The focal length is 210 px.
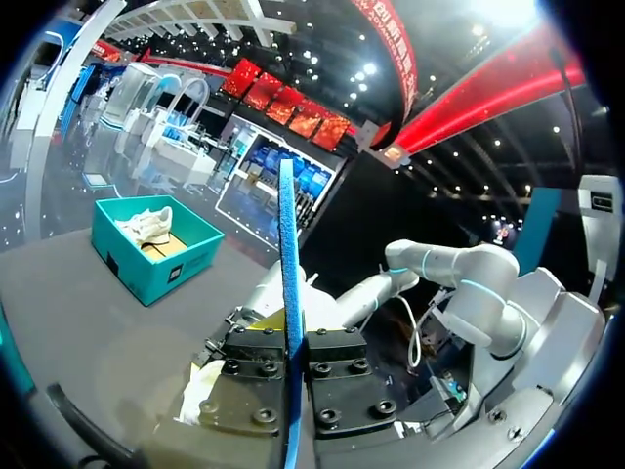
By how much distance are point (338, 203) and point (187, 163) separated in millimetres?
3959

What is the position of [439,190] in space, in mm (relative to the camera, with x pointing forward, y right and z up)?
(5772, 4582, 1437)

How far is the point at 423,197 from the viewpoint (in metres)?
2.060

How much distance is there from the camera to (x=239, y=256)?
952mm

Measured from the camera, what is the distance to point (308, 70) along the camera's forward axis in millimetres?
4888

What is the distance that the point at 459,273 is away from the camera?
12.99 inches

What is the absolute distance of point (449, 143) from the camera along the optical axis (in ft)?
14.199

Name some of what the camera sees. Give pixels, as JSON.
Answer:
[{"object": "insole", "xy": [288, 274]}]

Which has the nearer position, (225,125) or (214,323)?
(214,323)

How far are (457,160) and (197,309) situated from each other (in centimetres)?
684.4

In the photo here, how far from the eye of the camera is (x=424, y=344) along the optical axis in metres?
2.669

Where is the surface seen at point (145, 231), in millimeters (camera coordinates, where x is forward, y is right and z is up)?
(502, -486, 5)

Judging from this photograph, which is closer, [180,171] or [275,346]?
[275,346]

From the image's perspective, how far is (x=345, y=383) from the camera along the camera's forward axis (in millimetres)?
62

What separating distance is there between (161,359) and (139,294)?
0.574ft

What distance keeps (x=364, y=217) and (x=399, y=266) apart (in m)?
1.651

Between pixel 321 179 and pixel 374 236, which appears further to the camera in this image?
pixel 321 179

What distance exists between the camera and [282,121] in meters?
5.857
